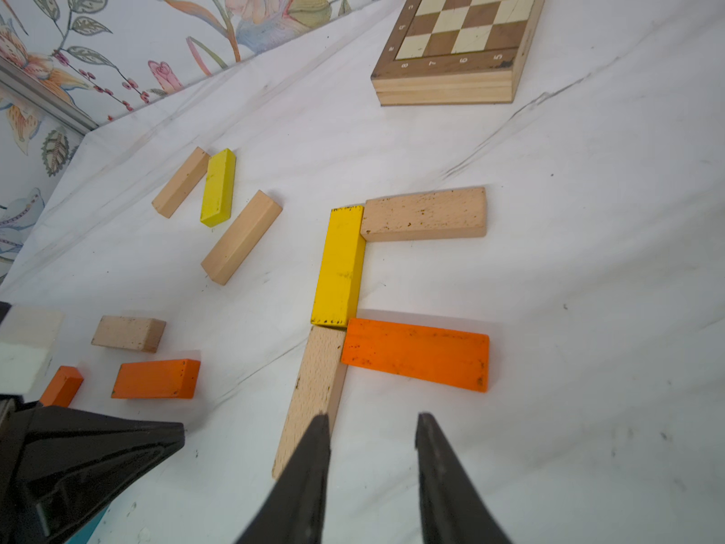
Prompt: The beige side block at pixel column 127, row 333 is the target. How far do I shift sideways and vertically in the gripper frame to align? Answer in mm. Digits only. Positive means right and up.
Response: (-238, -104)

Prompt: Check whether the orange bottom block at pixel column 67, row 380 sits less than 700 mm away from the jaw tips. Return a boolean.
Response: true

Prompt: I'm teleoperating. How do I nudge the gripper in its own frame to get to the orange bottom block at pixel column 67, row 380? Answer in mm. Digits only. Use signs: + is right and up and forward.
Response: (-308, -151, 160)

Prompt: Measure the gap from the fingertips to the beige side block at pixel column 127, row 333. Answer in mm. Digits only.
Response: 311

